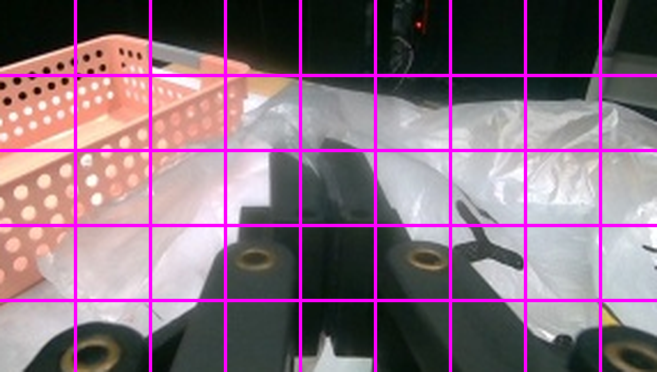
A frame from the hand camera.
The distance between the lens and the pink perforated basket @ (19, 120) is 0.449 meters.
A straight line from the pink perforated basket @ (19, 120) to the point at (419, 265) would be 0.492 meters long.
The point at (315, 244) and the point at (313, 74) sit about 1.488 meters from each other.
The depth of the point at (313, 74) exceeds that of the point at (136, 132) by 1.192 meters.
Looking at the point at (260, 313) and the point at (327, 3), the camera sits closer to the point at (260, 313).
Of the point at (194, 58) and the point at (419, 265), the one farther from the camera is the point at (194, 58).
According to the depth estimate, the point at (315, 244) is 0.082 meters from the camera.
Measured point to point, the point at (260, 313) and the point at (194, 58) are 0.414 meters apart.
